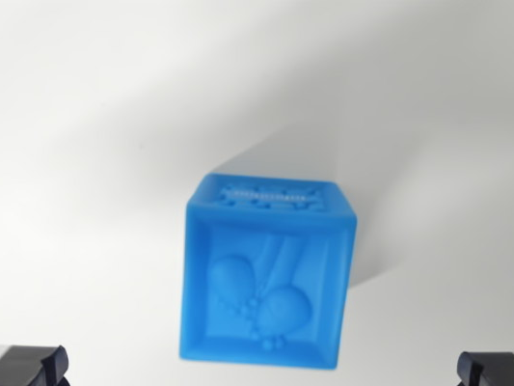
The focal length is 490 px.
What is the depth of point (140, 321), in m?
0.21
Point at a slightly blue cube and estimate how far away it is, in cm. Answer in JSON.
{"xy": [270, 240], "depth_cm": 15.4}
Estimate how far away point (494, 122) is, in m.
0.19
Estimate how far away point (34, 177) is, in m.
0.20
